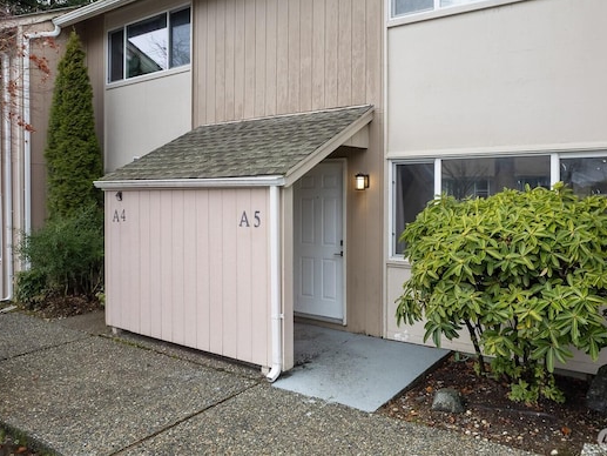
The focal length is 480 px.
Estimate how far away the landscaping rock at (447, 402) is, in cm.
419.5
